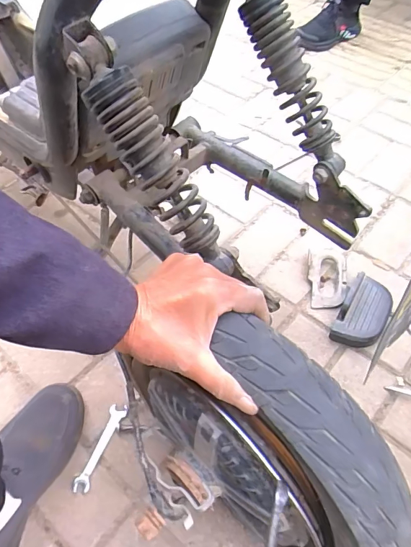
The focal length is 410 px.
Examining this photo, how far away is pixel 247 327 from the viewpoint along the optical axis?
31.6 cm

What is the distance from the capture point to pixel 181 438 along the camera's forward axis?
42.5cm

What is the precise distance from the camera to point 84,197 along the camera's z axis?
576 mm

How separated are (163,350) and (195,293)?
0.161 ft

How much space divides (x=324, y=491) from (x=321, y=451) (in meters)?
0.034

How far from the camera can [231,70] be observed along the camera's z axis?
1.311 meters

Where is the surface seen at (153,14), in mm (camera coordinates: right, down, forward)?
(-58, -292, 459)

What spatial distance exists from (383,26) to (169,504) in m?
1.905

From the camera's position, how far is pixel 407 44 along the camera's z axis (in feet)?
4.990

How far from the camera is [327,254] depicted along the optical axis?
822mm

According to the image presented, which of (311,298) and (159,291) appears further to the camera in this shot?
(311,298)

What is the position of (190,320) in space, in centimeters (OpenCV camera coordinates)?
(-1.1, 3.6, 30.9)

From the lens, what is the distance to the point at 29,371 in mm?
686

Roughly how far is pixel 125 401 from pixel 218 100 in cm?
95.3

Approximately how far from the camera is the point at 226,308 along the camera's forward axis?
31.2 cm

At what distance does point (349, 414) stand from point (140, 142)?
0.276 meters

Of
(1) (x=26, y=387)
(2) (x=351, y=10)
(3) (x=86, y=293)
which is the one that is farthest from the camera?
(2) (x=351, y=10)

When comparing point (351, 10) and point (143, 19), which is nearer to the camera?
point (143, 19)

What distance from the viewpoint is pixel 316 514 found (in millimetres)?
331

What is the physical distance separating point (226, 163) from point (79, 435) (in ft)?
1.532

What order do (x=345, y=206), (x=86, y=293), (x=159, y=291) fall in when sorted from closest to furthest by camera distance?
(x=86, y=293)
(x=159, y=291)
(x=345, y=206)

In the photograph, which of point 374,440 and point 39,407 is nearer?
point 374,440

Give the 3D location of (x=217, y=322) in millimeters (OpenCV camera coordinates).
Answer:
(9, 39, 319)
